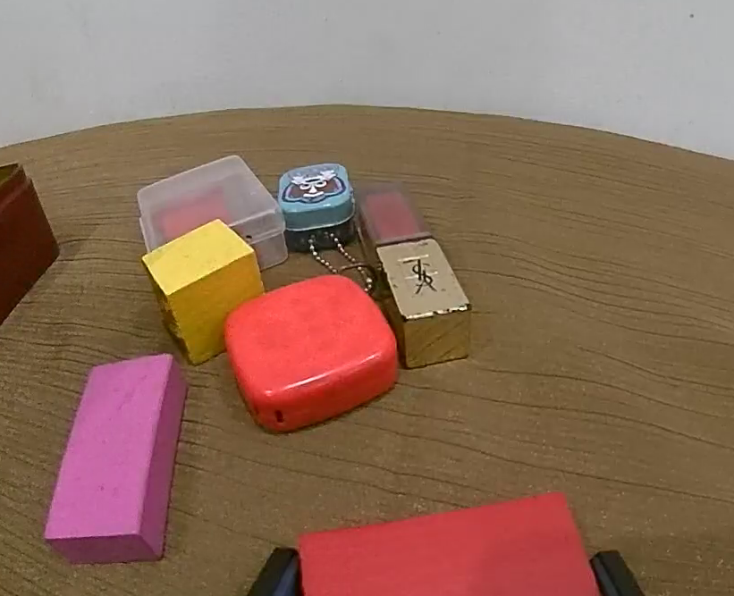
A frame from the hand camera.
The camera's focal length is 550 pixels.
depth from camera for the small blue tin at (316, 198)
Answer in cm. 22.3
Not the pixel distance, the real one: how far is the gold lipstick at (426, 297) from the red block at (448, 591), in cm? 9.3
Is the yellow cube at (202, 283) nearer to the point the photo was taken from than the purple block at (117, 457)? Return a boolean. False
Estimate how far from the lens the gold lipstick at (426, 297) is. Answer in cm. 17.0
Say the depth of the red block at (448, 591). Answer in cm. 9.7
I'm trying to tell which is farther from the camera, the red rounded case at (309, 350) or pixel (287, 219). pixel (287, 219)
